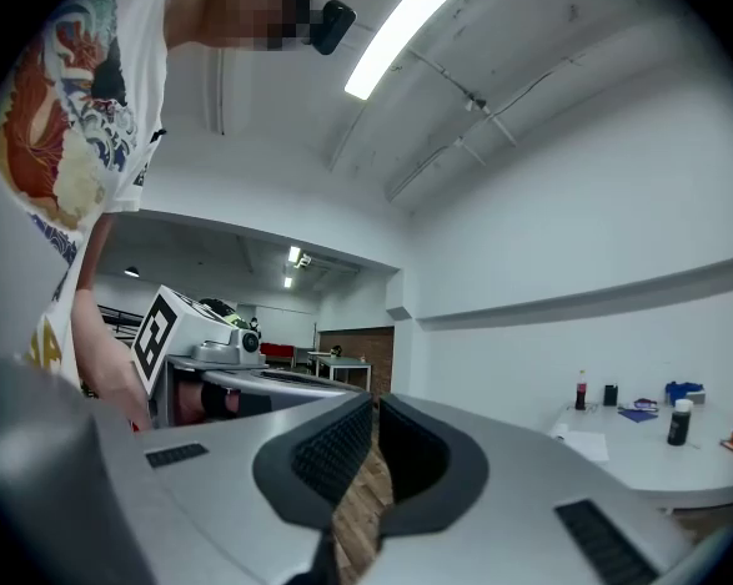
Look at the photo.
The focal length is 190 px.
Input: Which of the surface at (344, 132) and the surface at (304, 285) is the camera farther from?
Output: the surface at (304, 285)
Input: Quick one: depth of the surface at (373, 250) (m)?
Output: 2.40 meters
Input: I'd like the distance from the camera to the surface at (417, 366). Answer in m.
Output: 2.17 meters
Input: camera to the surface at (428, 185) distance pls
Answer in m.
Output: 2.24 meters
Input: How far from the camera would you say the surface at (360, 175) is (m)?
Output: 2.42 meters
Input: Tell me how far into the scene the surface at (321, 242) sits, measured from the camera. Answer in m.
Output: 2.12 meters
